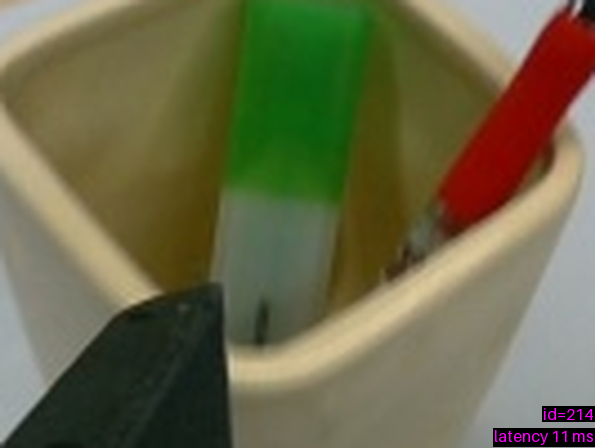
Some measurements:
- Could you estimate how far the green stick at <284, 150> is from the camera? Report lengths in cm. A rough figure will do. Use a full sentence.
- The camera sees the green stick at <284, 150> at a depth of 19 cm.
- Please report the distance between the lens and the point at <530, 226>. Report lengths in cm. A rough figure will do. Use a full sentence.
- From the look of it, the point at <530, 226> is 15 cm from the camera.
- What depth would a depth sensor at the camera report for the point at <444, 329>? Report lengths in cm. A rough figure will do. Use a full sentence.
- The distance from the camera to the point at <444, 329> is 16 cm.
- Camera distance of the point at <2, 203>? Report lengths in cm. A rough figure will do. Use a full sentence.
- Seen from the camera, the point at <2, 203> lies at a depth of 16 cm.
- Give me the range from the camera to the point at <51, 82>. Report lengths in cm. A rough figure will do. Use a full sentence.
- The point at <51, 82> lies at roughly 18 cm from the camera.
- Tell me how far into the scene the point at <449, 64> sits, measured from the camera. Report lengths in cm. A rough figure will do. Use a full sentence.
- The distance between the lens and the point at <449, 64> is 18 cm.
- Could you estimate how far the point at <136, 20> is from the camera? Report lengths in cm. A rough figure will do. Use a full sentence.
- The range from the camera to the point at <136, 20> is 18 cm.
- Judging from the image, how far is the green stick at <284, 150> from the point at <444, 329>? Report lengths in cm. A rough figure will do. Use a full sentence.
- The point at <444, 329> lies at a distance from the green stick at <284, 150> of about 5 cm.
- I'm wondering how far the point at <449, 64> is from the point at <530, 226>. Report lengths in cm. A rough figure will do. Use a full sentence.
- A straight line from the point at <530, 226> to the point at <449, 64> would be 4 cm long.
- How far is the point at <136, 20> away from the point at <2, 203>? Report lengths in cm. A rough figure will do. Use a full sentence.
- The 3D distance between the point at <136, 20> and the point at <2, 203> comes to 4 cm.
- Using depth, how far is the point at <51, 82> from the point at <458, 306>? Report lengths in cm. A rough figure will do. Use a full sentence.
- distance from the point at <51, 82> to the point at <458, 306> is roughly 8 cm
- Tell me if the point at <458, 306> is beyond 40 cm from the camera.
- No
